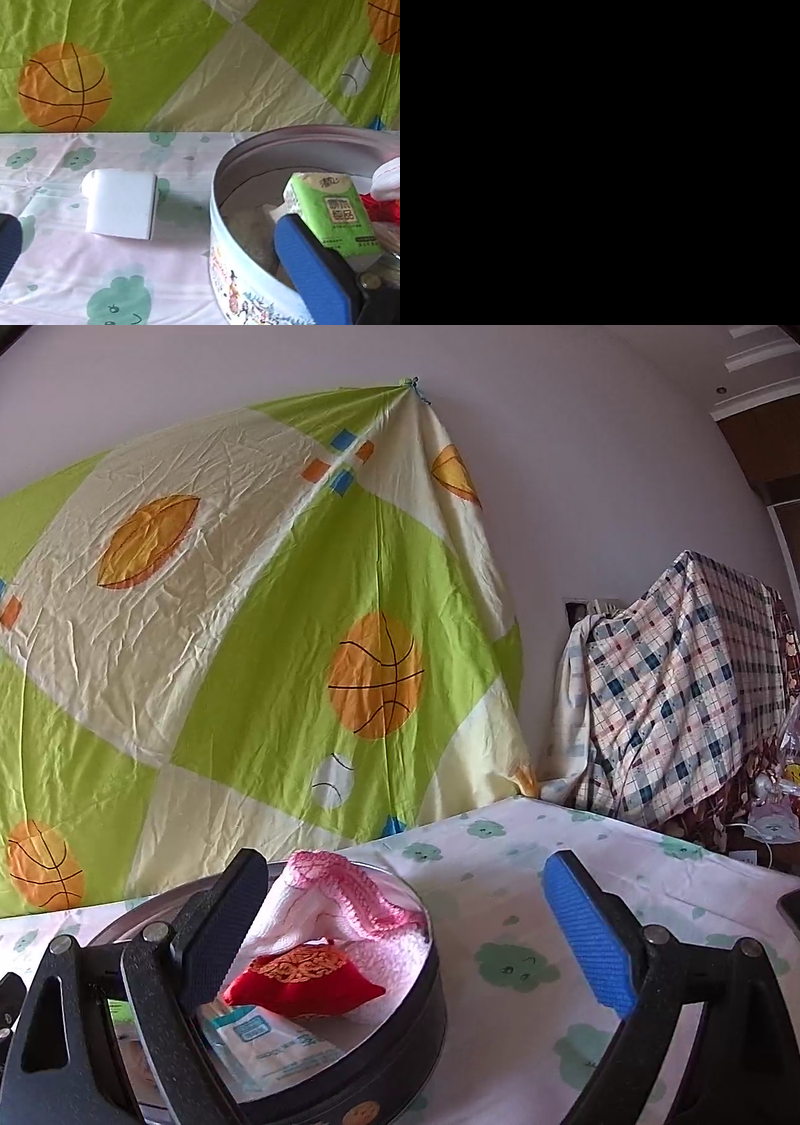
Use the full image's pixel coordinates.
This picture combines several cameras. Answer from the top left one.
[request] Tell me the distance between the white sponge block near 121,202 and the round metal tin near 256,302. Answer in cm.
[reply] About 14.1 centimetres apart.
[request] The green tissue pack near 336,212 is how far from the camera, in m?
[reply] 0.176 metres, roughly.
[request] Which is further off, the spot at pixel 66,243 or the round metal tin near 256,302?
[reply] It would be the spot at pixel 66,243.
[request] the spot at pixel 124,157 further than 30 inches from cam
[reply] Nope
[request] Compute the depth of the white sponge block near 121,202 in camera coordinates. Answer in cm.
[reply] Around 24.6 centimetres.
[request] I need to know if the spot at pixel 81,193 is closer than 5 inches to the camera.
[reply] Nope
